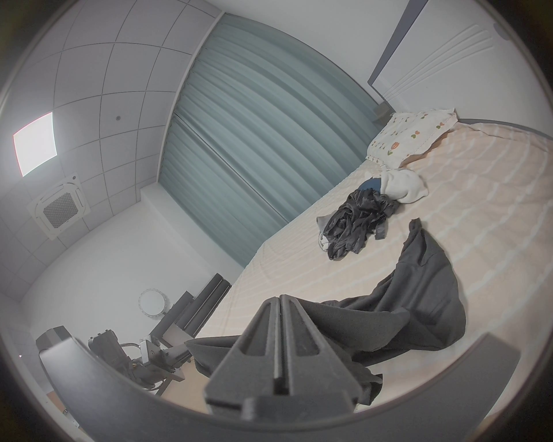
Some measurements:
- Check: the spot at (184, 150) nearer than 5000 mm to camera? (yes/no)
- yes
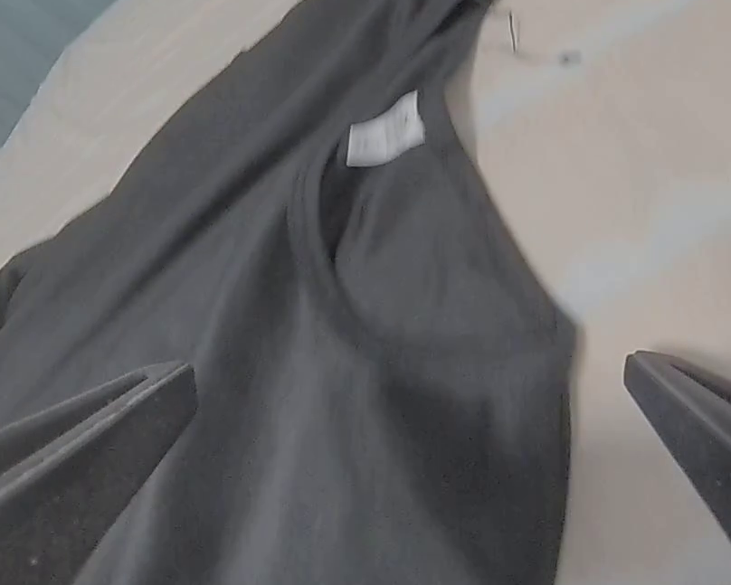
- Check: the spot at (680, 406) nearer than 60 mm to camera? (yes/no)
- no
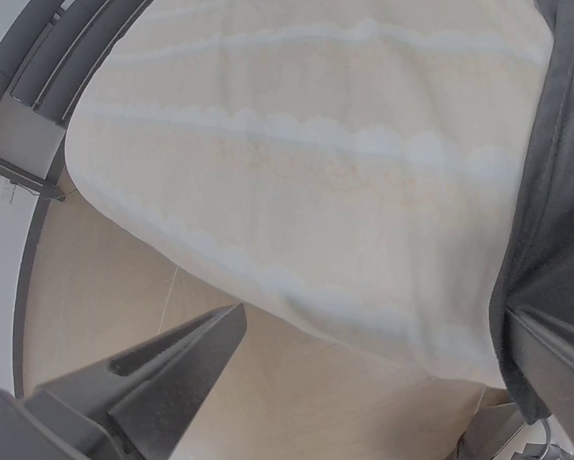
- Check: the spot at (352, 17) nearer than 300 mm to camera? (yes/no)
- yes
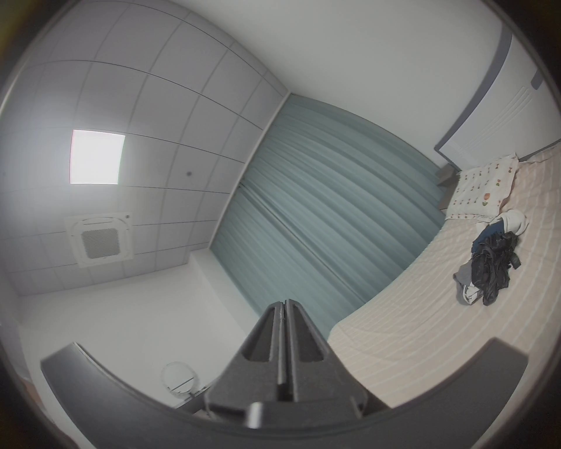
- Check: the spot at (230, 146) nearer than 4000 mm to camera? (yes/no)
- yes
